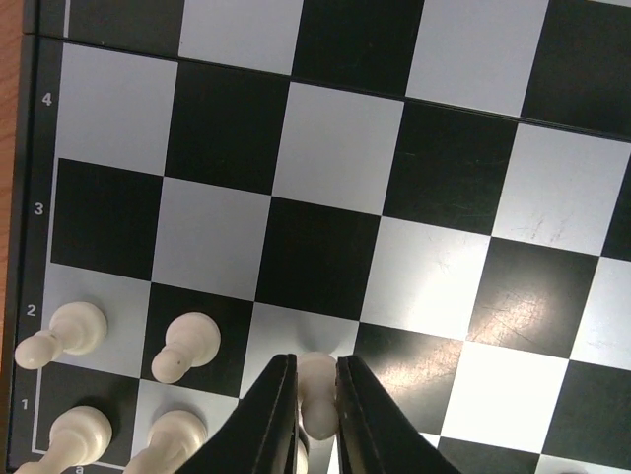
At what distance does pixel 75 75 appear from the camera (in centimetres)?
10.7

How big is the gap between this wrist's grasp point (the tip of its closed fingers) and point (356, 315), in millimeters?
25

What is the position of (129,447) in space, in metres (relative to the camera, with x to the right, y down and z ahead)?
(-0.059, 0.067, 0.123)

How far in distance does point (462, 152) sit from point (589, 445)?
9.8 centimetres

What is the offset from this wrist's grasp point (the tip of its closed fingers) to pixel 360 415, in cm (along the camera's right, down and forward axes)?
(0.7, -0.4, -2.9)

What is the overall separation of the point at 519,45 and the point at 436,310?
0.075 m

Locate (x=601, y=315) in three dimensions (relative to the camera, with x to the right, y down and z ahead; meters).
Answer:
(0.084, 0.022, 0.111)

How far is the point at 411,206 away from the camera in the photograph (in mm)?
108

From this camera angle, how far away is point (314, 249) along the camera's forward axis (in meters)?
0.111

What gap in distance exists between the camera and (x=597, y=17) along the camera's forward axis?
3.91 inches

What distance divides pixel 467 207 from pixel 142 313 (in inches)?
3.94

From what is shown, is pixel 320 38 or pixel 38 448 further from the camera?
pixel 38 448

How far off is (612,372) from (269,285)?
0.344ft

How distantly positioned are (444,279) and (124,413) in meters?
0.107

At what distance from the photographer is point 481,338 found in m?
0.113

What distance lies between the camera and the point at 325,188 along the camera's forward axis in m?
0.108

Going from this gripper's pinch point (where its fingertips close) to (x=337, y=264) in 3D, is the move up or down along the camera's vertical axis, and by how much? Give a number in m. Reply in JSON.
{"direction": "up", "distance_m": 0.027}

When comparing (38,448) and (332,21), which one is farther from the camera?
(38,448)

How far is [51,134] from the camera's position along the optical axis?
0.360ft

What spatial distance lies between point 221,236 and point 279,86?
45 millimetres

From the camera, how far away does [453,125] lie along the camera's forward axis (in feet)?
0.343

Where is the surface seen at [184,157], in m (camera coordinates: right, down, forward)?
(-0.036, -0.023, 0.109)

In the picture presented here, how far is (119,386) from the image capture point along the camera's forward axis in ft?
0.393

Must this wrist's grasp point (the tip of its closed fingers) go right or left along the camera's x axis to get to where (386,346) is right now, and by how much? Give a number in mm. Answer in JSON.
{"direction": "right", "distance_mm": 21}
